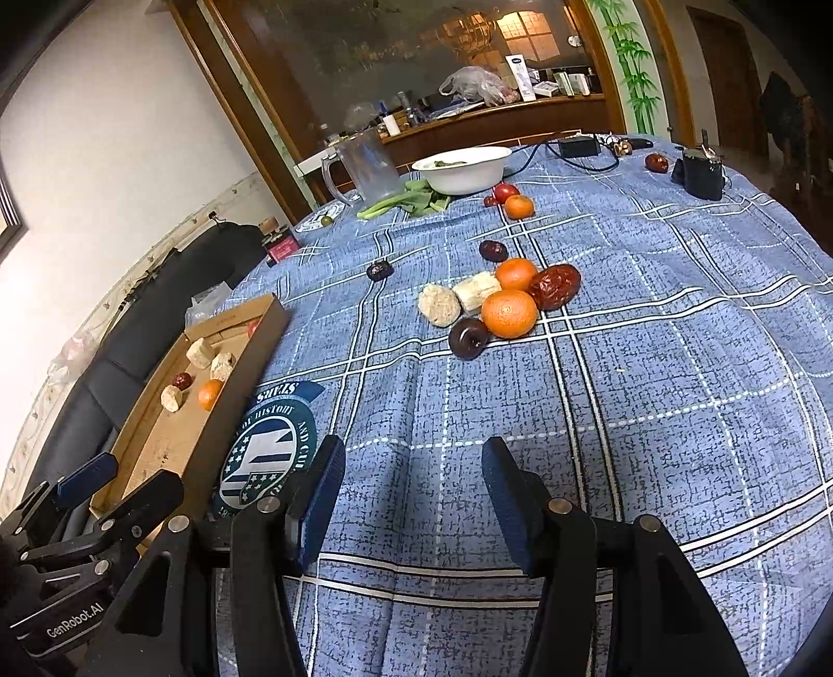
The direction the wrinkled red date must move sideways to be horizontally centred in the image is left.
From the wrinkled red date at (556, 285), the spot where the dark plum at (467, 337) is lies, in the camera's frame, 64 mm left, 37 mm down and 0 mm forward.
